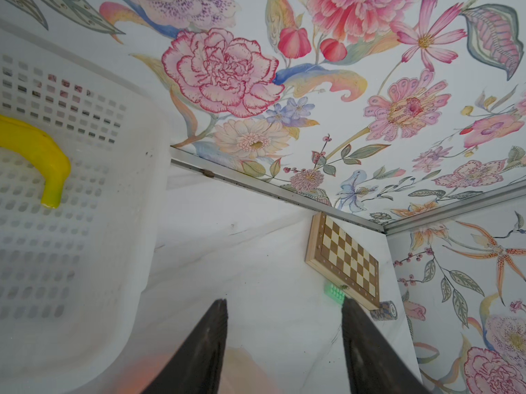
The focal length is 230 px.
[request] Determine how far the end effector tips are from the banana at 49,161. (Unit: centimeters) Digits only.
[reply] 31.6
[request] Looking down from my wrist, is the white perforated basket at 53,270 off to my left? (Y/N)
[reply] Y
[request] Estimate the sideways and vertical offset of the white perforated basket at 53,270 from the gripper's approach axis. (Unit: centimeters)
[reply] 24.5 left and 9.9 down
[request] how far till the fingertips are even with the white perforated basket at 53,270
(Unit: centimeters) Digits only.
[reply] 11.6
